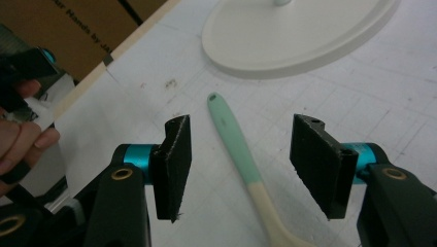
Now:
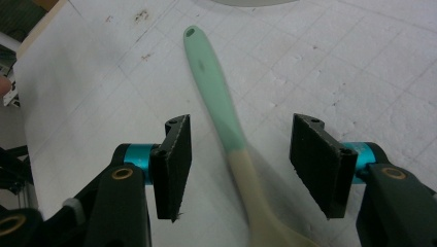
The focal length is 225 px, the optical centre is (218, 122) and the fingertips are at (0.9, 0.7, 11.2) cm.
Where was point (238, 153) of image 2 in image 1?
[255, 184]
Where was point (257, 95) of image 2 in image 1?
[266, 142]
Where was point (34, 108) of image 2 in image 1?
[75, 157]
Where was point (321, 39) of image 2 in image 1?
[308, 103]
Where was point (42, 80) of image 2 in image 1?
[82, 134]
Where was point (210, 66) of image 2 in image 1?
[230, 121]
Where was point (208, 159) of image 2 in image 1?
[231, 191]
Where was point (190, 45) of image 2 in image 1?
[213, 107]
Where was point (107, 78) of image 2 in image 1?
[143, 132]
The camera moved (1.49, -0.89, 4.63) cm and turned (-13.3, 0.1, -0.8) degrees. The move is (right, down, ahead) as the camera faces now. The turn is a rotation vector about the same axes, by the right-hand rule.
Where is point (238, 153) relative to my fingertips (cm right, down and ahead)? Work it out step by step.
Same point in image 1: (255, 184)
Lens distortion: small
With the camera's turn undone = (255, 184) rotated by (13.3, -0.1, 0.8) degrees = (253, 131)
Disparity in y = 131 − 153 = -22 px
Pixels from centre = 131 − 122 = 9 px
Depth = (focal length × move down − pixels from centre × move ahead) / disparity = (225 × (-0.89) − 9 × 4.63) / (-22) = (-200.25 − 41.67) / (-22) = -241.92 / (-22) = 11.0 cm
Right of the camera = (x − centre x) × depth / focal length = (238 − 218) × 11.0 / 225 = 1.0 cm
Down from the camera = (y − centre y) × depth / focal length = (153 − 122) × 11.0 / 225 = 1.5 cm
Offset = (right, down, depth) − fingertips = (1.0, 1.5, 11.0) − (0.9, 0.7, 11.2) = (0.1, 0.8, -0.2) cm
Is that point where the fingertips would close? yes
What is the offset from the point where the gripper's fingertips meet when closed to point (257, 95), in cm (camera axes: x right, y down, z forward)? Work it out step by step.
Same point in image 1: (266, 142)
Lens distortion: small
With the camera's turn undone = (266, 142) rotated by (13.3, -0.1, 0.8) degrees = (266, 90)
Disparity in x = 266 − 257 = 9 px, too small to triangulate
Estimated depth ≈ 12.8 cm
Right of the camera = (x − centre x) × depth / focal length = (257 − 218) × 12.8 / 225 = 2.2 cm
Down from the camera = (y − centre y) × depth / focal length = (95 − 122) × 12.8 / 225 = -1.5 cm
Offset = (right, down, depth) − fingertips = (2.2, -1.5, 12.8) − (0.9, 0.7, 11.2) = (1.3, -2.2, 1.6) cm
Is that point where the fingertips would close? no
